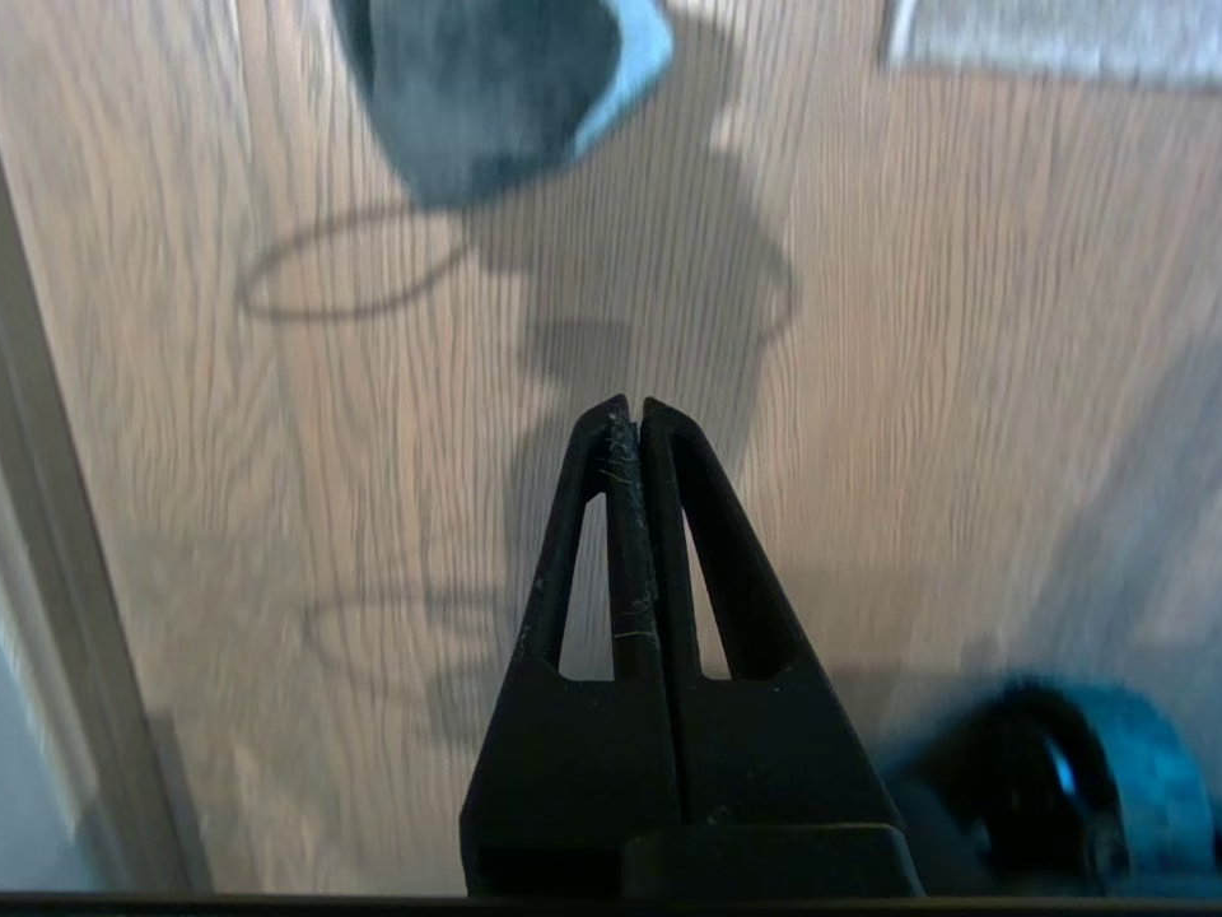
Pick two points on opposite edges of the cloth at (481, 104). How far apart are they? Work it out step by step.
Actual span ≈ 12.0 cm
Edge pixels: (364, 104), (638, 104)
Apparent span = 638 - 364 = 274 px
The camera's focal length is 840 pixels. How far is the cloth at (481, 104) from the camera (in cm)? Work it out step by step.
Depth = focal length * actual span / apparent span = 840 * 12.0 / 274 = 36.8 cm
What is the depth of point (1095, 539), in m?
0.504
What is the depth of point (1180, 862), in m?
0.440
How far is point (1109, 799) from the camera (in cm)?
45.0
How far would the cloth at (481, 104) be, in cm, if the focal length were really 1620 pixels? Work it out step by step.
Depth = focal length * actual span / apparent span = 1620 * 12.0 / 274 = 70.9 cm
